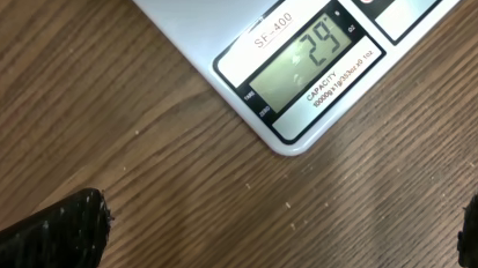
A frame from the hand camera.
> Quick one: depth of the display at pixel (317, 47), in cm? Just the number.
18.4
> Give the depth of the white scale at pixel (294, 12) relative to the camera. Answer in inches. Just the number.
7.2
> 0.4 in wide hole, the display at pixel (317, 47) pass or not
Nope.
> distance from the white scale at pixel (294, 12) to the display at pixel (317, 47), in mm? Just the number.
21
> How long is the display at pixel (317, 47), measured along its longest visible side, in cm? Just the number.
5.0
